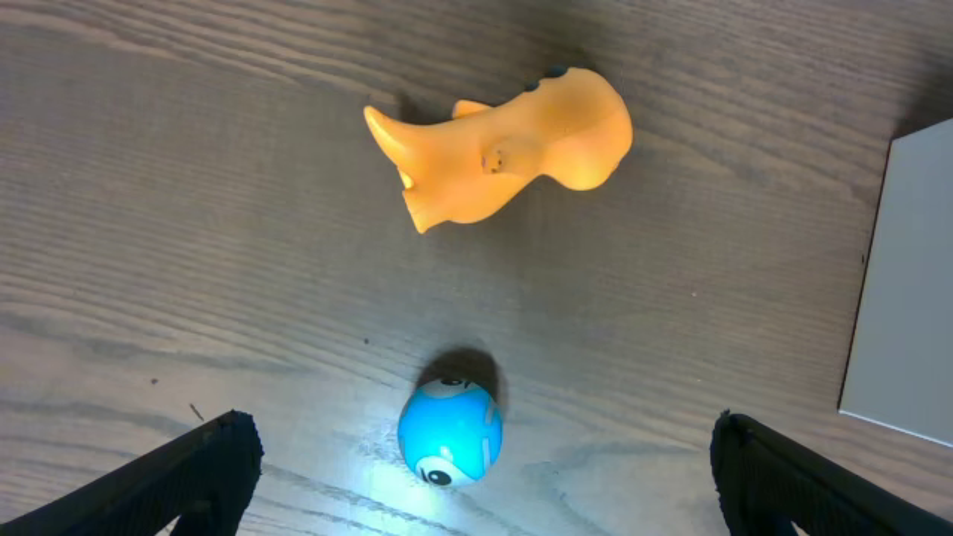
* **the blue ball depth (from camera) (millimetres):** 252
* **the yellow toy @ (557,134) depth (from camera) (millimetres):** 260
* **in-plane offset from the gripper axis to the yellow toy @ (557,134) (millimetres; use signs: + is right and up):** [42, 23]
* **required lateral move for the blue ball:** left
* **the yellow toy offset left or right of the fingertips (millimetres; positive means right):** 42
